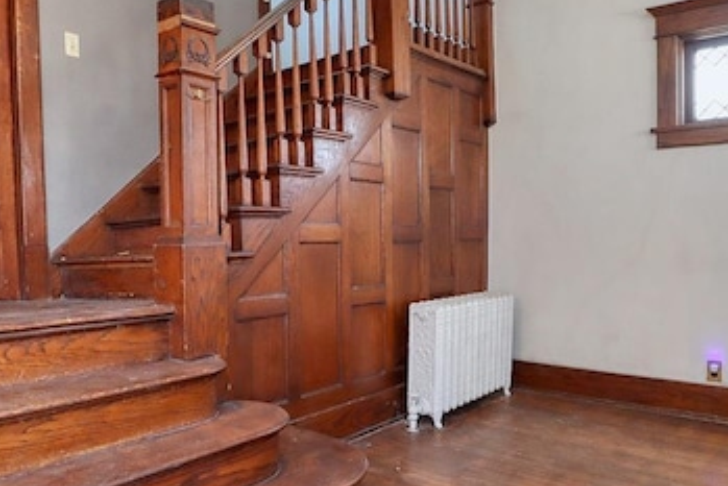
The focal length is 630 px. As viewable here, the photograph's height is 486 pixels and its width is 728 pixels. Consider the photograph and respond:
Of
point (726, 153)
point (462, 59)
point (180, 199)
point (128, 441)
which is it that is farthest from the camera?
point (462, 59)

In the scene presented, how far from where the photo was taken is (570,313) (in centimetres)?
397

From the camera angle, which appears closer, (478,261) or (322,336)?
(322,336)

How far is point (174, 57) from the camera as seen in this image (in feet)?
7.45

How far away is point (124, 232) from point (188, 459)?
66.8 inches

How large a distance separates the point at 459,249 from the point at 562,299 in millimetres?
716

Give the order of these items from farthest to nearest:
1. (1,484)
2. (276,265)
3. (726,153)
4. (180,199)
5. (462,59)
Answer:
(462,59) → (726,153) → (276,265) → (180,199) → (1,484)

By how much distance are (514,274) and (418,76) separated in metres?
1.44

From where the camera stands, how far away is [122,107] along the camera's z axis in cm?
340

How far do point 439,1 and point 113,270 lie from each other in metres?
2.57

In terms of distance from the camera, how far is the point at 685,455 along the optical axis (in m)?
2.89

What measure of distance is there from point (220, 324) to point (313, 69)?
1420 mm

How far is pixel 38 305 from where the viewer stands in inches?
101

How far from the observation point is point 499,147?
429 cm

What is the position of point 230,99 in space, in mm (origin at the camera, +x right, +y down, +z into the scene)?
(-786, -842, 3777)

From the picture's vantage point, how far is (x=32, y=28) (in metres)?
3.00

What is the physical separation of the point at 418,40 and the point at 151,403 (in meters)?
2.64

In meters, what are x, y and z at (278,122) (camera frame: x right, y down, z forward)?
(-0.39, -0.55, 2.93)

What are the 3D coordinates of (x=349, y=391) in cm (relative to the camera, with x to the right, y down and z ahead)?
(-8, 77, 326)

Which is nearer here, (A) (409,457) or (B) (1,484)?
(B) (1,484)

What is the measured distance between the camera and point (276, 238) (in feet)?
9.42

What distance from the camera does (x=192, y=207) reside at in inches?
90.4

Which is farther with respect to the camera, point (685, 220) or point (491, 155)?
point (491, 155)
